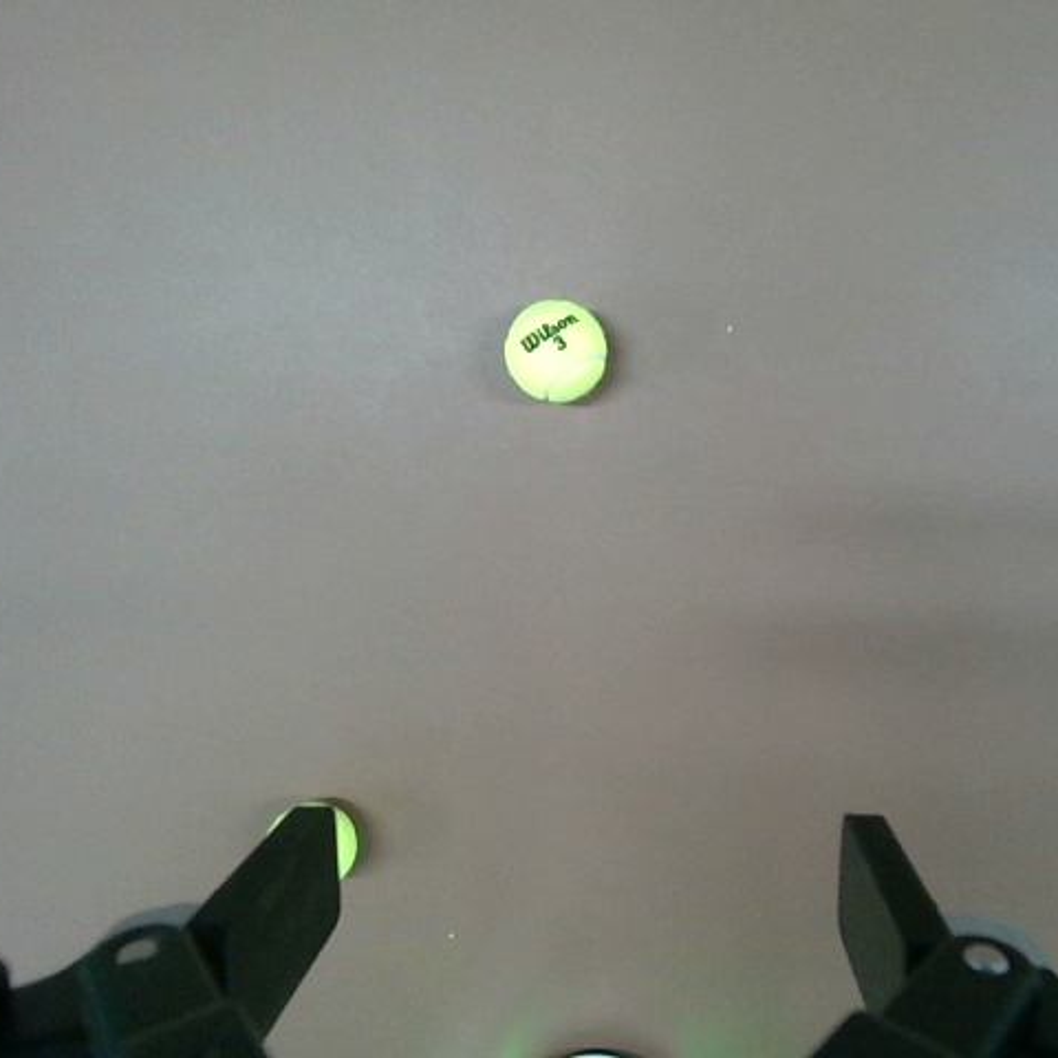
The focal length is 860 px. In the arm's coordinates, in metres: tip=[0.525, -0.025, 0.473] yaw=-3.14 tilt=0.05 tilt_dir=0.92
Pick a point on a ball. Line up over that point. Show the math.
Ball: at (556, 342)
Going straight down, the gripper lands at: (649, 540)
Error right in the picture: about -0.058 m
Error up in the picture: about 0.140 m
Picture right, in the arm's axes = (cos(yaw), sin(yaw)) = (cos(-3.14), sin(-3.14)) = (-1.000, -0.002)
Picture up, in the arm's axes = (-sin(yaw), cos(yaw)) = (0.002, -1.000)
Move = error right * picture right + error up * picture up = -0.058 * (-1.000, -0.002) + 0.140 * (0.002, -1.000) = (0.058, -0.140) m
Target = tip + move = (0.525, -0.025) + (0.058, -0.140) = (0.583, -0.165) m
Length of the move = sqrt(0.058^2 + (-0.140)^2) = 0.152 m
Already lined up (within 0.02 m)? 0.152 >= 0.02, so no
